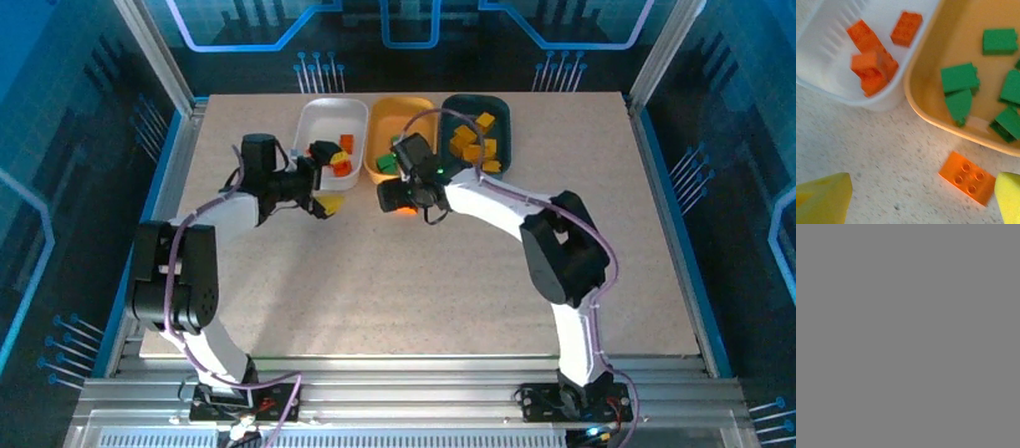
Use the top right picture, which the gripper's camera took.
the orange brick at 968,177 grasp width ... 3.1 cm
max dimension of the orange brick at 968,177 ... 5.9 cm
